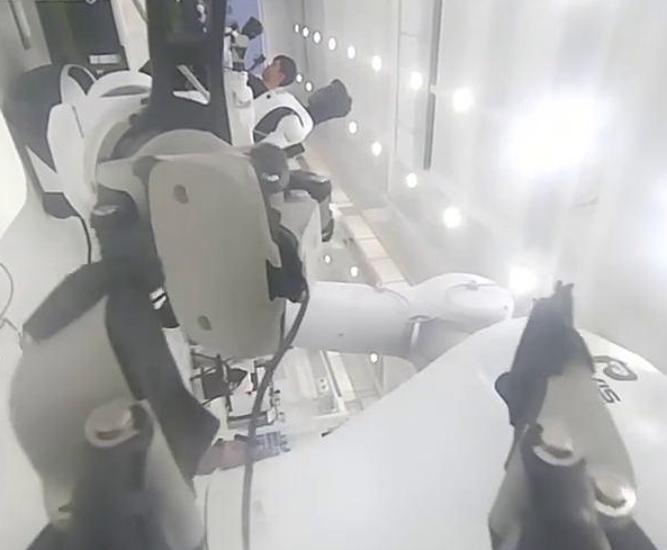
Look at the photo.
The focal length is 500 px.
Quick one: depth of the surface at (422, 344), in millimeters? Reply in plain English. Seen from the camera, the surface at (422, 344) lies at a depth of 621 mm.
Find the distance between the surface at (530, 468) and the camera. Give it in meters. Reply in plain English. The z-distance from the camera to the surface at (530, 468) is 0.080 m.
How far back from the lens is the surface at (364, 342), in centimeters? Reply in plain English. The distance from the camera to the surface at (364, 342) is 61.7 cm.
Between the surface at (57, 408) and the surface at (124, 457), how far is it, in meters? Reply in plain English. Measured in 3D, the distance from the surface at (124, 457) to the surface at (57, 408) is 0.021 m.
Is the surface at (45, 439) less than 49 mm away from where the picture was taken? no
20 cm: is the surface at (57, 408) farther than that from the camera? no
